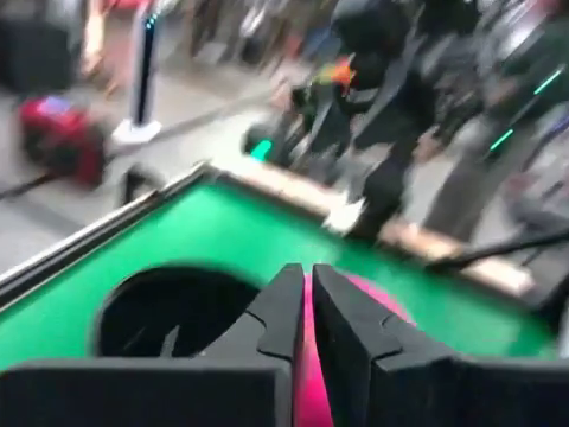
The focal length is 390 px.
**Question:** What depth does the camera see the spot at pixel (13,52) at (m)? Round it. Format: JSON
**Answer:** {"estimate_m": 2.84}

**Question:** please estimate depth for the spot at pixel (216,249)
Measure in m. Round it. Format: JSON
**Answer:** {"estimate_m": 0.63}

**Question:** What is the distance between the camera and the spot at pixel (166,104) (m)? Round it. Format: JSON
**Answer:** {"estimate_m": 3.80}

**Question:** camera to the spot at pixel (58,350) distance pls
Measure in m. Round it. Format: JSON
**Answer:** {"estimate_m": 0.41}

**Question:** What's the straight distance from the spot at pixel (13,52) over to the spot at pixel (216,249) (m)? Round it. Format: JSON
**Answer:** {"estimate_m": 3.21}

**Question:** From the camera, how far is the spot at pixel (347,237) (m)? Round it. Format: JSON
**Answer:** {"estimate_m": 0.78}

